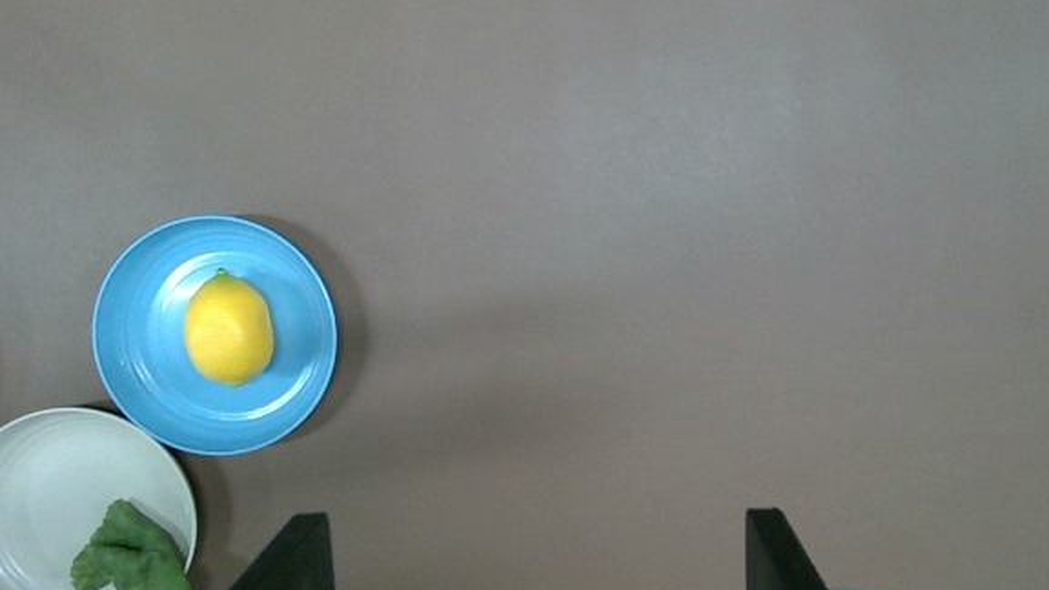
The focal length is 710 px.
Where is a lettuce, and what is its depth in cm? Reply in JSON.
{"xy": [128, 558], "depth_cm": 57.6}
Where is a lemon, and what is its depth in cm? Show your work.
Location: (230, 328)
Opposite edges: (229, 275), (229, 385)
Size in the image = 385 - 275 = 110 px
True size ≈ 8.5 cm
Depth = focal length × true size / size in the image = 710 × 8.5 / 110 = 54.9 cm
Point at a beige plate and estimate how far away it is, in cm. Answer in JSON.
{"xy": [46, 488], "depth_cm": 58.7}
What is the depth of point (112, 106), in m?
0.580
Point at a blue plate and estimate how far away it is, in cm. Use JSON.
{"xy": [294, 397], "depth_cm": 58.3}
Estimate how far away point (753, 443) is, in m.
0.608
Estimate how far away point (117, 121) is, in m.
0.581
